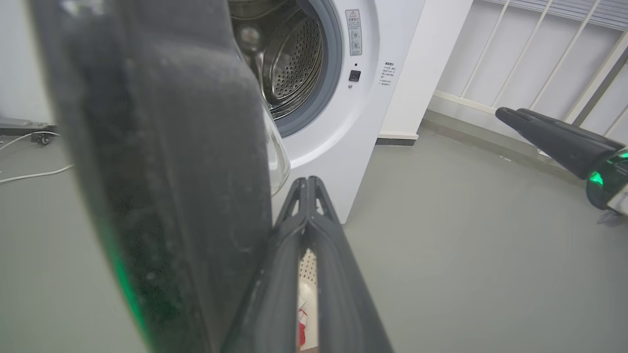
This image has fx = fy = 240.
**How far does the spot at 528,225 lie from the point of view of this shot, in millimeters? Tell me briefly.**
I'd estimate 952mm.

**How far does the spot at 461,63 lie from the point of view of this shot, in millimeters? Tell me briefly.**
I'd estimate 1547mm.

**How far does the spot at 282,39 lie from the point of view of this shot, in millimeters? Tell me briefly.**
I'd estimate 778mm.

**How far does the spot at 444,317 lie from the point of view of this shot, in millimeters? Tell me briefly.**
I'd estimate 601mm.

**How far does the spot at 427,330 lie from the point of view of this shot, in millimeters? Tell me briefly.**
I'd estimate 568mm.

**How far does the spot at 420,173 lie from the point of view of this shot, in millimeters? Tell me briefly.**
I'd estimate 1161mm.

